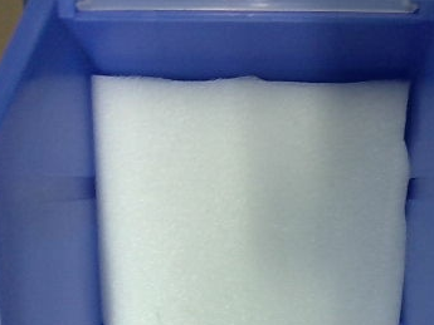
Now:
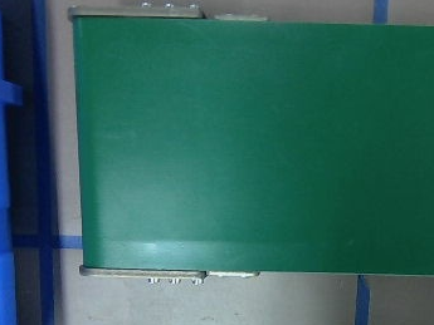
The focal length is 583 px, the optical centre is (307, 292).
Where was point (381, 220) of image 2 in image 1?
out of view
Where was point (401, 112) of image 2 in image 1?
out of view
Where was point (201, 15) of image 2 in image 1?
out of view
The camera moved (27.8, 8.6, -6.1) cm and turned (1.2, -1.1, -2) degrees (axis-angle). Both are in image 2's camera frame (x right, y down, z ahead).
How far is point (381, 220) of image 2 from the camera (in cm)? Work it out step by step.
Match in image 1: out of view, so can't triangulate
Depth ≈ 36.5 cm
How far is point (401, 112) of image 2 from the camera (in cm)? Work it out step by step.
Match in image 1: out of view, so can't triangulate
Depth ≈ 35.5 cm
